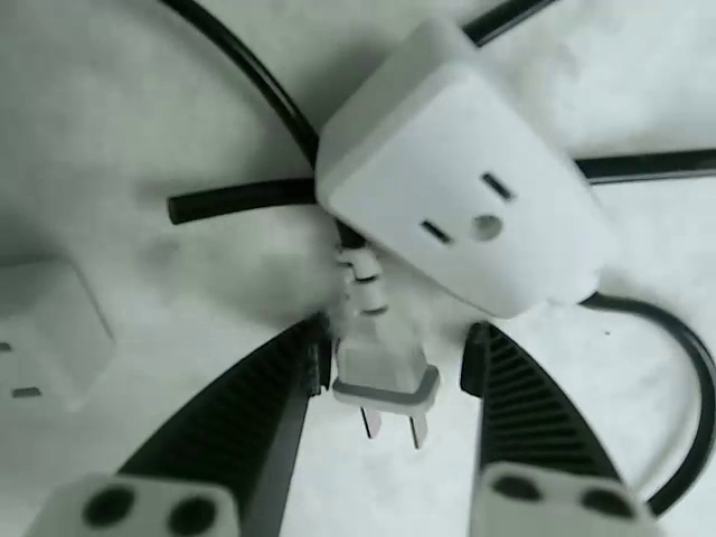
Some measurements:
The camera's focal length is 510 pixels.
So how far away from us is the white two-prong plug at x=379, y=374 in this picture? (Unit: centimeters)
11.5 cm.
So how far away from us is the outlet socket at x=471, y=213 in this picture? (Unit: centimeters)
7.9 cm.
So how far away from us is point x=350, y=491 in this picture? (Unit: centimeters)
14.8 cm.
So how far away from us is point x=350, y=165 in this picture? (Unit: centimeters)
7.4 cm.
So how far away from us is point x=525, y=177 in this picture? (Unit: centimeters)
7.5 cm.
